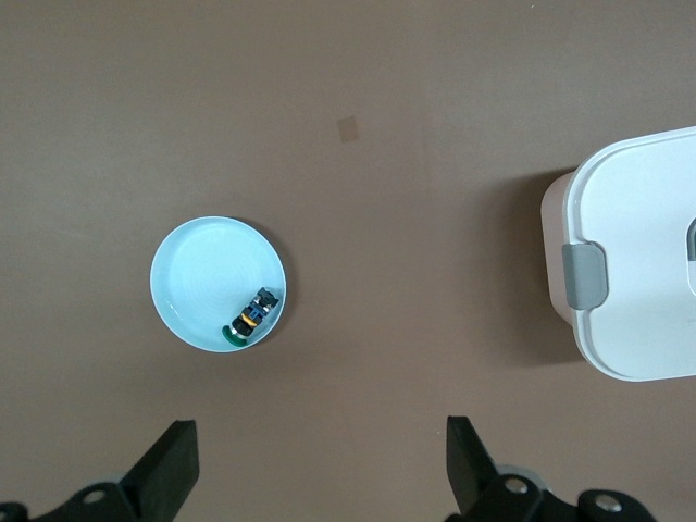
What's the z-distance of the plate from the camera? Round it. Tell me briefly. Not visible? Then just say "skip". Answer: About 58 cm from the camera.
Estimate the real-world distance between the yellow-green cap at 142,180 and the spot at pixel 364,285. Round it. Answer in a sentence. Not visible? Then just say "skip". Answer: skip
